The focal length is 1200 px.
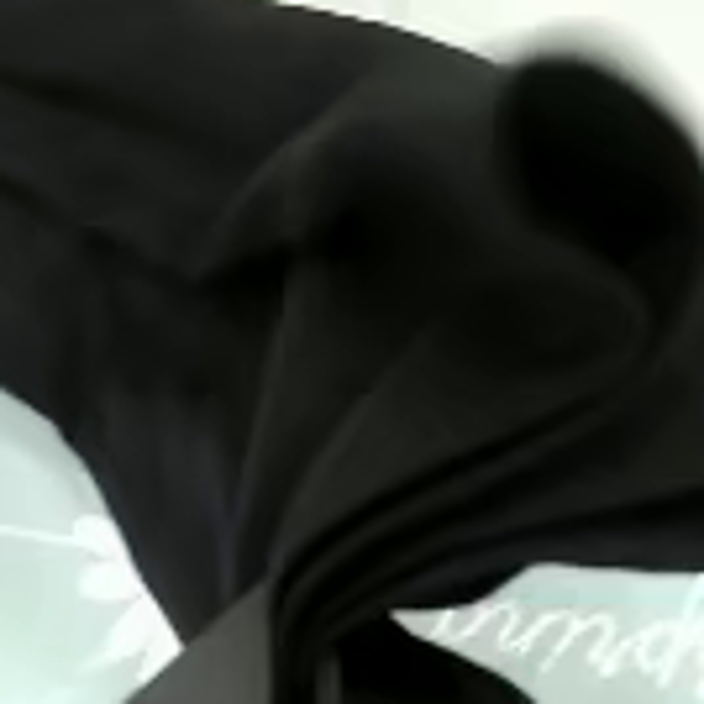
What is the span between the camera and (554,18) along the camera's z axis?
1.222ft

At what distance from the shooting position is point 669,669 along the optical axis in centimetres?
35.6

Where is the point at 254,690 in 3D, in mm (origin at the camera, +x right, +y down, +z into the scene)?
(-12, 42, 147)

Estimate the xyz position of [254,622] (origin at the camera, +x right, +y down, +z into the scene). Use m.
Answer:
(-0.014, 0.039, 0.170)

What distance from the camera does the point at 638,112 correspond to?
361mm

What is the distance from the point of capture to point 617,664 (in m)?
0.362

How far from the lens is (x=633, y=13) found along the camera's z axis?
1.185 ft

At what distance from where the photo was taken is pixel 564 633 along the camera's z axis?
369 millimetres

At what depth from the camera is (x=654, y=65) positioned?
0.359 metres

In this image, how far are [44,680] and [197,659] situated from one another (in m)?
0.356

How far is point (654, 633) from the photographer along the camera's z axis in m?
0.358

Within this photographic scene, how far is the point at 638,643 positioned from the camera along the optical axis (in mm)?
360

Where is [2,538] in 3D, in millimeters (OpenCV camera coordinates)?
(-144, 77, 487)
